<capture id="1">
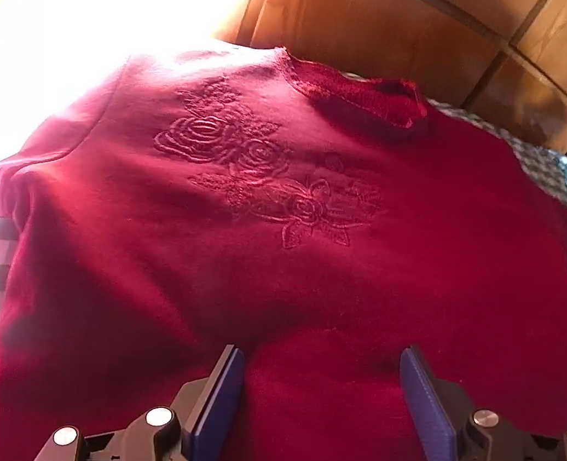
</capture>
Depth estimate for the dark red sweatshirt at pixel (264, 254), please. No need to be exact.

0.14 m

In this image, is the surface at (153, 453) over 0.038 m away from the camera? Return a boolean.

true

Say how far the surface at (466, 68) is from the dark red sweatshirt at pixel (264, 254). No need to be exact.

0.44 m

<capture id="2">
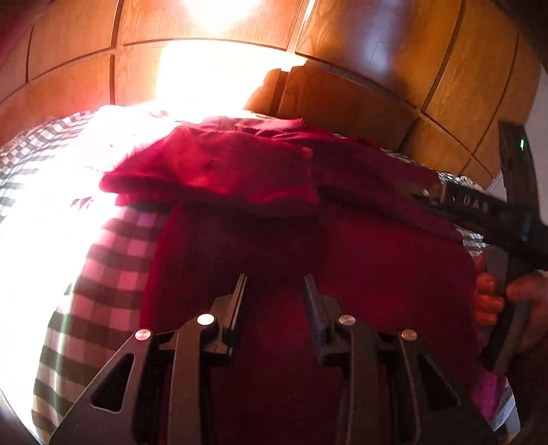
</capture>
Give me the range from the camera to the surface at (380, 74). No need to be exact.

0.32 m

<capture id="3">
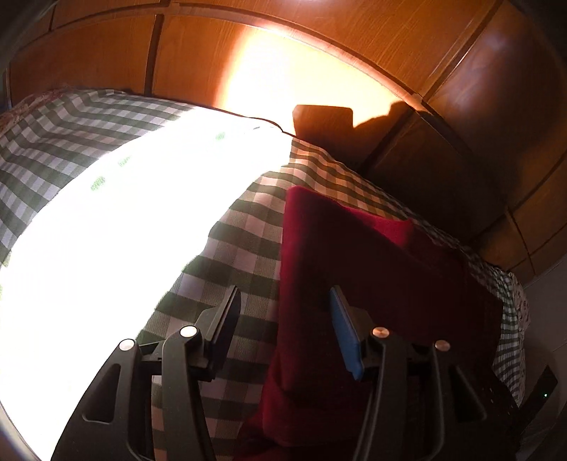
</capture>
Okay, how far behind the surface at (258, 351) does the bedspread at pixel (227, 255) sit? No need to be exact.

0.03 m

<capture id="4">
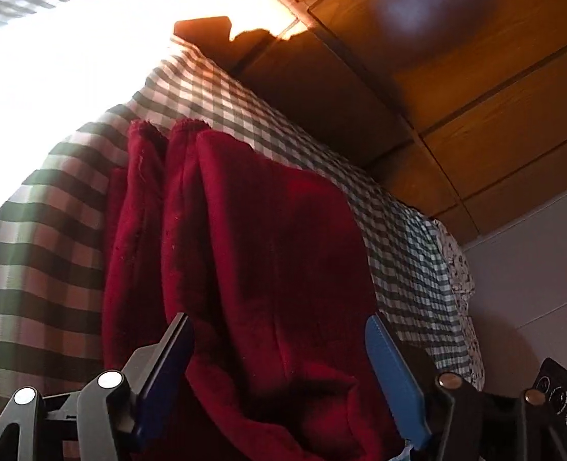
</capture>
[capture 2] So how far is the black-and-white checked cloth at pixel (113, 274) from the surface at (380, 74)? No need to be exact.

0.54 m

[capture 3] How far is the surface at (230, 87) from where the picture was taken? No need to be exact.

0.26 m

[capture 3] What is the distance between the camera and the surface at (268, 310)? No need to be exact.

0.16 m

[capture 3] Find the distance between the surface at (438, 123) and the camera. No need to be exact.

0.24 m

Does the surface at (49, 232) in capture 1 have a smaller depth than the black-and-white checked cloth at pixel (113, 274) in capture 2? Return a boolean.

true

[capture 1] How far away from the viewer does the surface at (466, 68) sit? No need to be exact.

0.39 m

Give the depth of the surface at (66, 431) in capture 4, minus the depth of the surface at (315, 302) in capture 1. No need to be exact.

-0.08 m

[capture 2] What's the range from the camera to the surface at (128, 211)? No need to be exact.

0.18 m

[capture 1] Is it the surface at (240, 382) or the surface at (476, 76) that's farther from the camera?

the surface at (476, 76)

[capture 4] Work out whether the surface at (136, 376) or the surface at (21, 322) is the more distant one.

the surface at (21, 322)

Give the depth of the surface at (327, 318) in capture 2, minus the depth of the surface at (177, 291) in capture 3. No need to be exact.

-0.06 m

